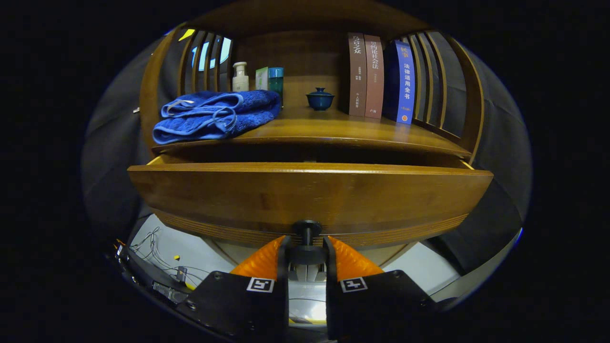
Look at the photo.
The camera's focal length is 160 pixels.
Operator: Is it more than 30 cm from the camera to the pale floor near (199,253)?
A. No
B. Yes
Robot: B.
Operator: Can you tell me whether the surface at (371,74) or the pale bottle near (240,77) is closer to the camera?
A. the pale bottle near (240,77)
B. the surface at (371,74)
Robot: B.
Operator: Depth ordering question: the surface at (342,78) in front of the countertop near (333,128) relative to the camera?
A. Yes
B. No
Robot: B.
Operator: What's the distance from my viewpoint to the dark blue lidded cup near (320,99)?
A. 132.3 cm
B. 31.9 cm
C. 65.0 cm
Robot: B.
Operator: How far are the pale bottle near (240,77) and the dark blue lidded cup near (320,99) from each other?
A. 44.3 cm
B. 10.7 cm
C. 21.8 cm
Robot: C.
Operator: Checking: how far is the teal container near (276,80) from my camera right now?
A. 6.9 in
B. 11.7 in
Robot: B.
